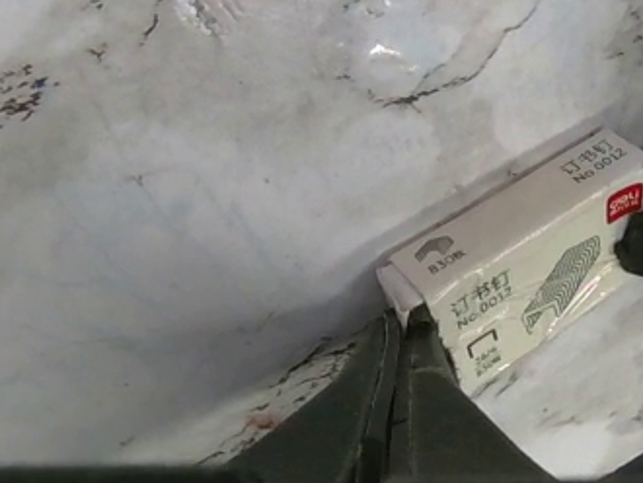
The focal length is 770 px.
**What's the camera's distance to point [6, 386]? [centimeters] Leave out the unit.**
13.1

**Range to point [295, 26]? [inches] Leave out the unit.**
4.7

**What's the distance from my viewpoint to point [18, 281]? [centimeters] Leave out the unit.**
12.3

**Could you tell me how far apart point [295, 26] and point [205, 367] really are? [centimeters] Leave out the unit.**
6.4

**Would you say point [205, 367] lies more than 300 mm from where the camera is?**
No.

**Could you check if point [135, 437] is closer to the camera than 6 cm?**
No.

